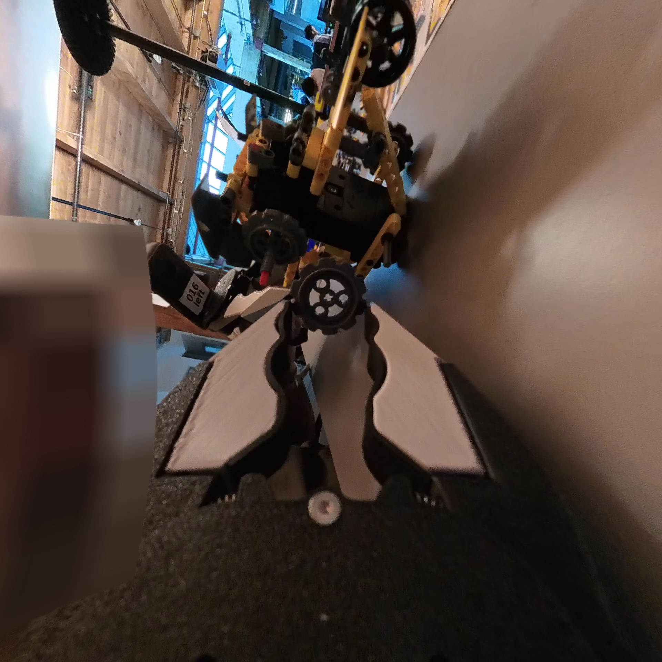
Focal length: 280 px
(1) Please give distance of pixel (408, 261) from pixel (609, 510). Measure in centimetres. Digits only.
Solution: 15.2
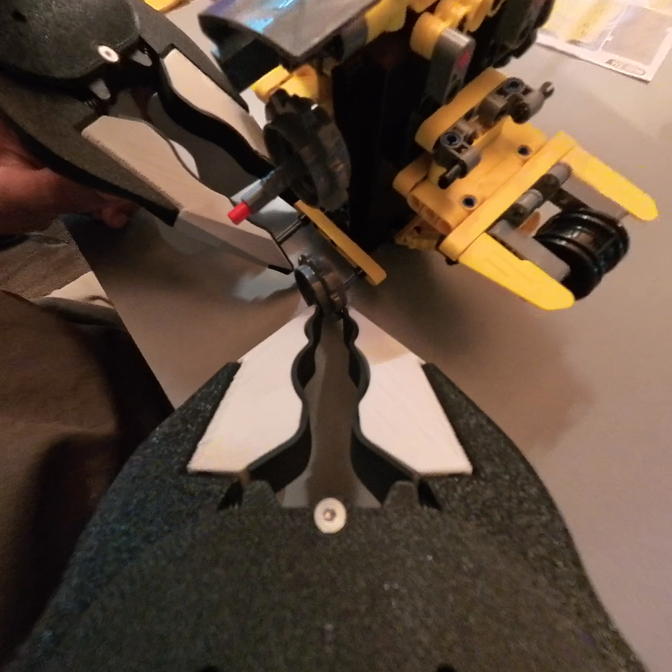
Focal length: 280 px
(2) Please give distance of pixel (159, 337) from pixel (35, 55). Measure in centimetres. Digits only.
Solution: 13.0
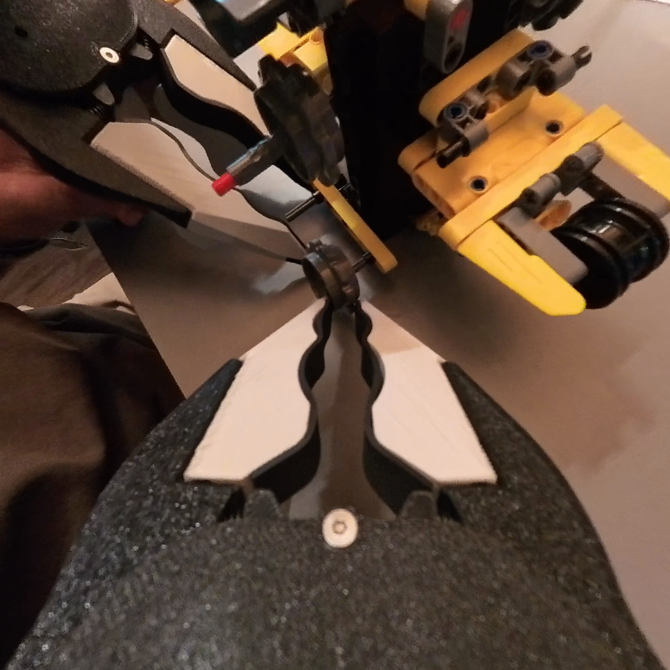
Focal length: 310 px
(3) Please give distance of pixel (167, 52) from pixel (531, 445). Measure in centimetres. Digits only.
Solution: 20.6
